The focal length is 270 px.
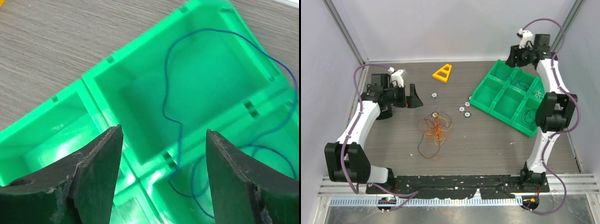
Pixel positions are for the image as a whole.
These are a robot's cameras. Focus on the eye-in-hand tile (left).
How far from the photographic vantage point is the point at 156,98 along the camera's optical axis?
1.109ft

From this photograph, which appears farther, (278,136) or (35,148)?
(35,148)

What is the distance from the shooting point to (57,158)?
0.364 meters

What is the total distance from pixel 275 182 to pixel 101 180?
65 mm

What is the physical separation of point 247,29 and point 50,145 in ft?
0.940

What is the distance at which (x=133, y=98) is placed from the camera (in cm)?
34.4

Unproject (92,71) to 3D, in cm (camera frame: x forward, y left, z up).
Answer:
(27.7, 5.7, 4.2)

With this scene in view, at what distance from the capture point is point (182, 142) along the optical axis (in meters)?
0.249

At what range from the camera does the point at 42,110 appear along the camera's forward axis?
289 millimetres

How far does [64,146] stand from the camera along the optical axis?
0.362 m

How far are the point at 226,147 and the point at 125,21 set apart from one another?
0.291m

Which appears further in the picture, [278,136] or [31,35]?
[31,35]

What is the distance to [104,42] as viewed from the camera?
0.364 meters

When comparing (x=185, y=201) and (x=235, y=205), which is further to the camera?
(x=185, y=201)

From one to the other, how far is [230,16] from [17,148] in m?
0.298

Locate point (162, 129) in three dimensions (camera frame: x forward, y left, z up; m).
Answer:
(0.333, -0.017, -0.022)

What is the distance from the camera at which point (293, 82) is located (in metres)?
0.302
